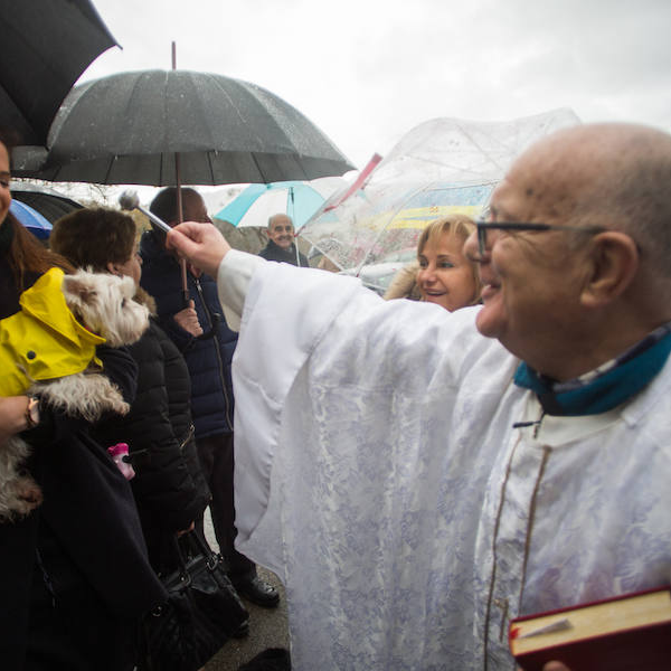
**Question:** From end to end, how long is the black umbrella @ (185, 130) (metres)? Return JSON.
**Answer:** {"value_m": 0.81}

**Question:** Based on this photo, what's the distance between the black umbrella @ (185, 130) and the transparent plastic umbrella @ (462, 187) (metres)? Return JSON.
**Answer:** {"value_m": 0.69}

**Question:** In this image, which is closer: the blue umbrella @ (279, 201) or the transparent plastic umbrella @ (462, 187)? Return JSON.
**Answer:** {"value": "transparent plastic umbrella"}

